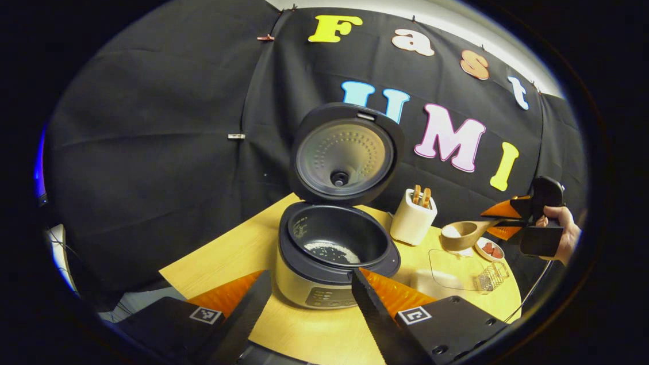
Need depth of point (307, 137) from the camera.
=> about 34.1 cm
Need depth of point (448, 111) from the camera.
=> about 70.4 cm
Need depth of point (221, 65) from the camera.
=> about 62.4 cm
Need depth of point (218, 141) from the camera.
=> about 80.2 cm
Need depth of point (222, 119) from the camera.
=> about 78.5 cm
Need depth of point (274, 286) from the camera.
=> about 33.4 cm
